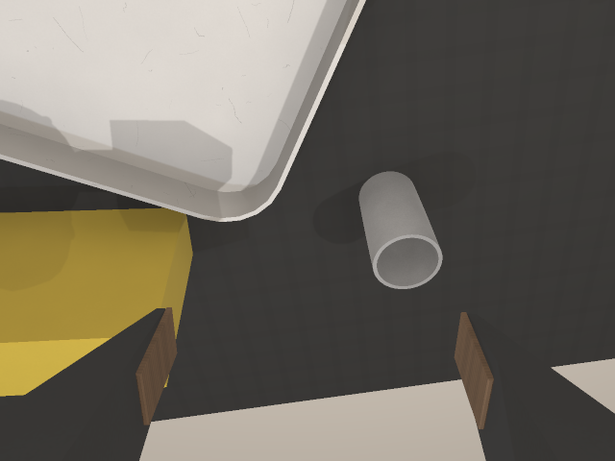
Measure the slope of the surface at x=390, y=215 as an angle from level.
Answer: 90°
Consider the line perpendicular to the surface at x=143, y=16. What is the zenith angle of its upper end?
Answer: 0°
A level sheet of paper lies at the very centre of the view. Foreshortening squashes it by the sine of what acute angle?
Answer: 54°
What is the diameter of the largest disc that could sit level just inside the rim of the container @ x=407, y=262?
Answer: 3 cm
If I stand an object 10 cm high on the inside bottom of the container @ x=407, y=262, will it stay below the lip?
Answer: no
